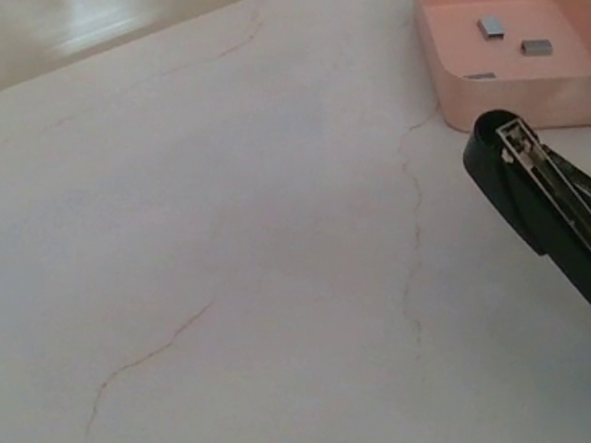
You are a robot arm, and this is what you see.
Along the viewing direction, how far away is the point at <400, 306>?
32.7cm.
what depth is the point at <379, 422> at
28.2cm.
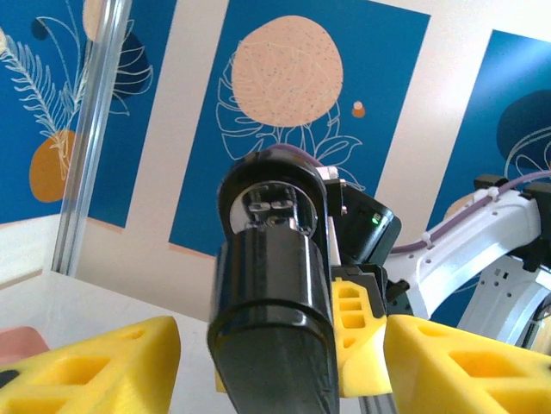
Along the viewing direction, how far away is the point at <92, 40>?
71.7cm.
what depth is the point at <505, 187> at
37.9cm.
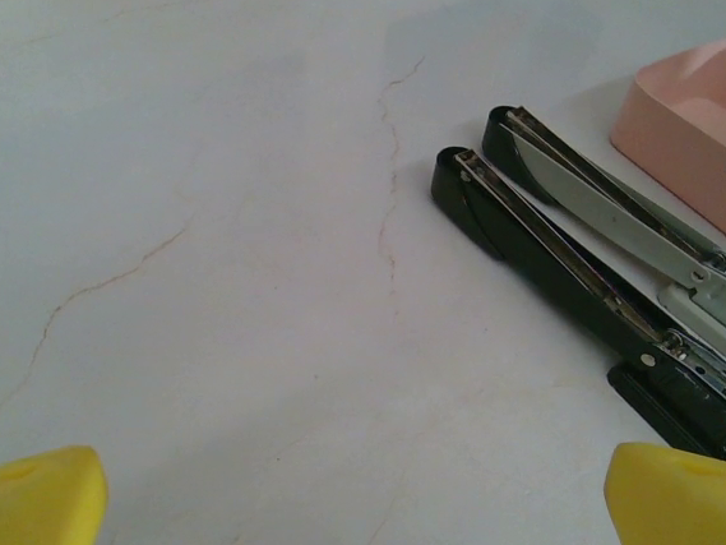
Along the viewing direction, how far away is the point at <61, 321>?
21.5cm.
what depth is the point at <699, 500> at
7.1cm.
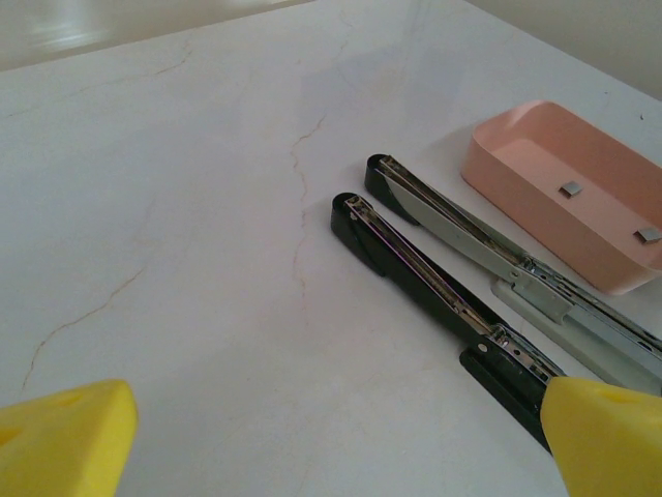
Along the viewing direction, how far away is the point at <632, 250>?
34.4cm.
what depth is the point at <44, 182> at
30.4cm.
